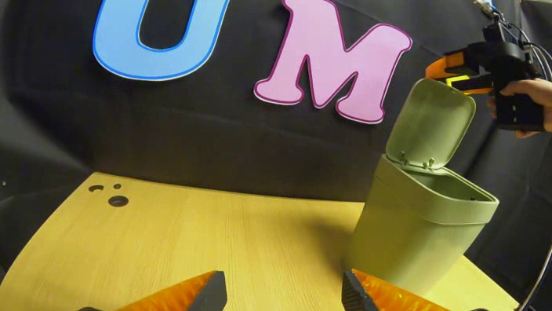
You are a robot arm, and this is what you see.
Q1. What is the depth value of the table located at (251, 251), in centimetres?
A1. Its depth is about 49.2 centimetres.

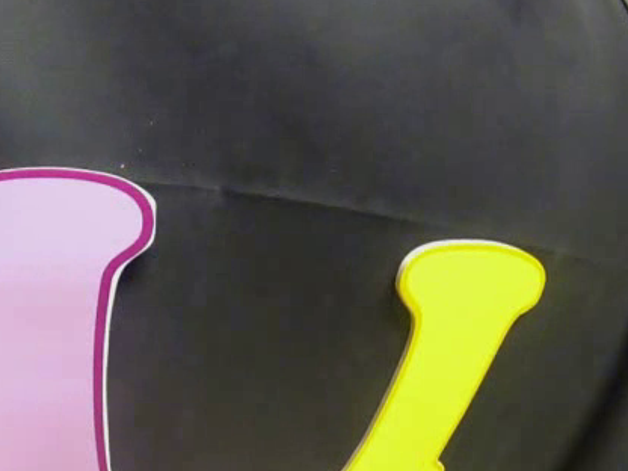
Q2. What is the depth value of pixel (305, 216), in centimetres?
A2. Its depth is about 30.1 centimetres.

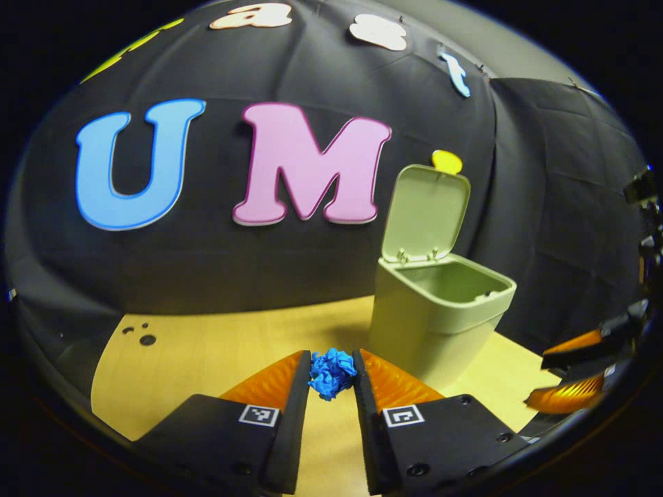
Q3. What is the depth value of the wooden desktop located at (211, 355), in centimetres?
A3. Its depth is about 40.4 centimetres.

